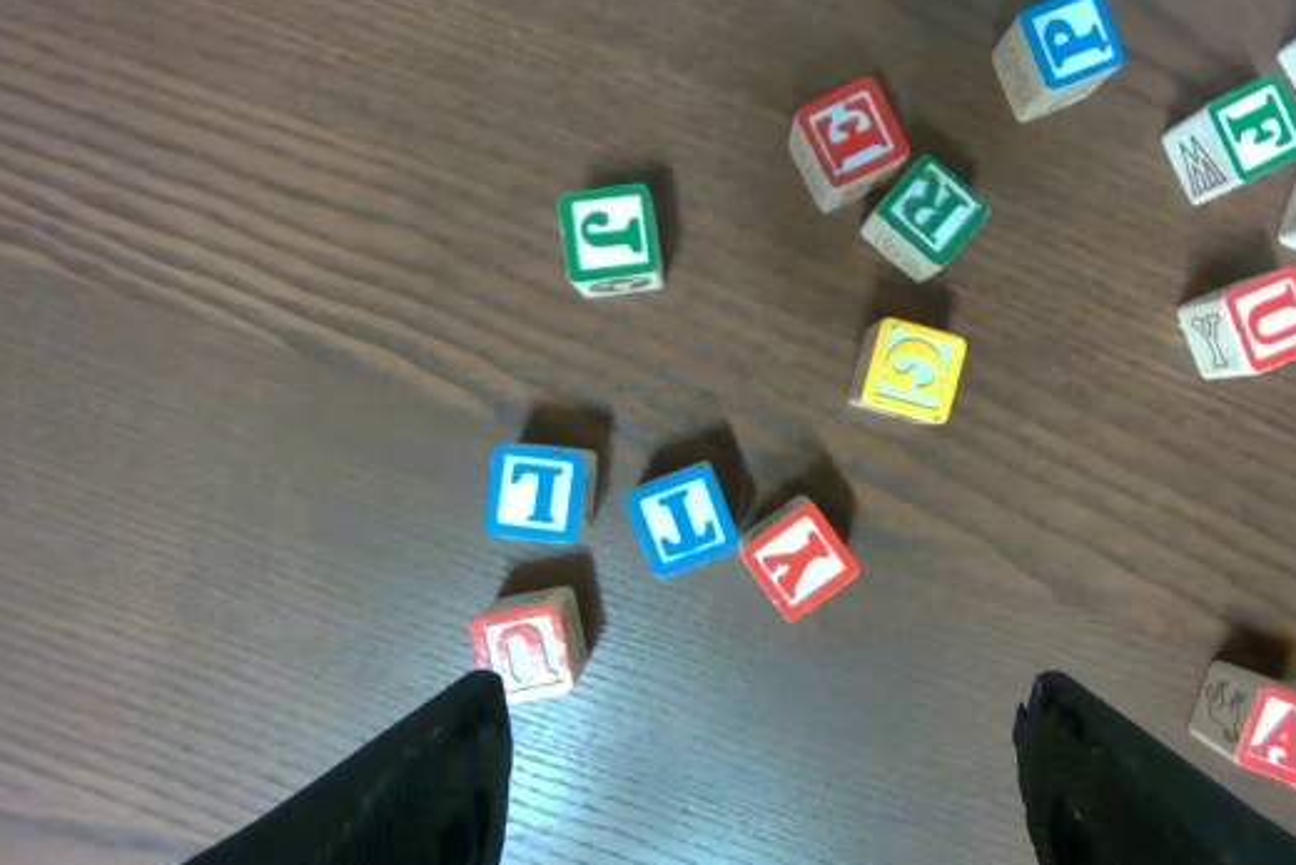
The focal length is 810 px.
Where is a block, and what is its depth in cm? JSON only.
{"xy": [1060, 48], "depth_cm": 27.2}
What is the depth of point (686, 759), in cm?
29.9
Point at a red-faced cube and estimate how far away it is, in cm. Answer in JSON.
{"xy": [848, 148], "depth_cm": 27.0}
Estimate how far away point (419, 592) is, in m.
0.29
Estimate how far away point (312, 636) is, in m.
0.29
